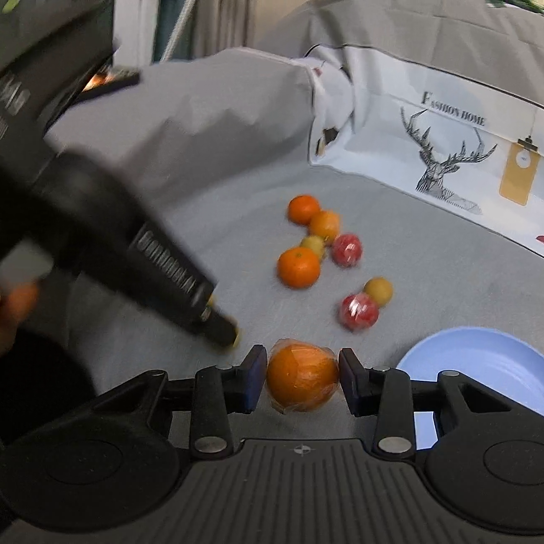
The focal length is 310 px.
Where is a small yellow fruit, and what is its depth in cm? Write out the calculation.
Pixel: (377, 288)
Edge pixels: (369, 280), (390, 299)
Size in the image = √((390 − 369)² + (299 − 280)²) = 28 px
Actual size ≈ 2.5 cm
Distance = focal length × actual size / size in the image = 310 × 2.5 / 28 = 27.7 cm
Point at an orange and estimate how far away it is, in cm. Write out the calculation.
Pixel: (298, 267)
Edge pixels: (277, 267), (319, 267)
Size in the image = 319 − 277 = 42 px
Actual size ≈ 3.8 cm
Distance = focal length × actual size / size in the image = 310 × 3.8 / 42 = 28.0 cm
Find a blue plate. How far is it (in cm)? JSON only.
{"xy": [493, 357], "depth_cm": 23.1}
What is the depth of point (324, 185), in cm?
45.2
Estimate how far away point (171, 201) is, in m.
0.302
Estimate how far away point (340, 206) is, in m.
0.409
